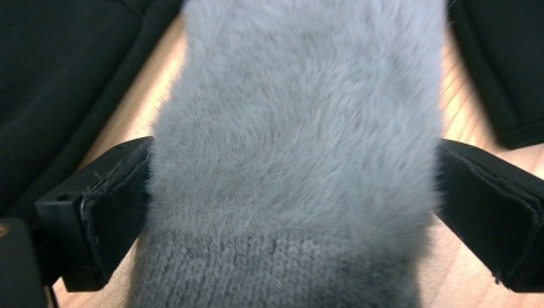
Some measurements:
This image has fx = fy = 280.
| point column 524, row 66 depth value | 10 cm |
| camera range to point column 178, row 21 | 12 cm |
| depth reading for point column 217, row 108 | 10 cm |
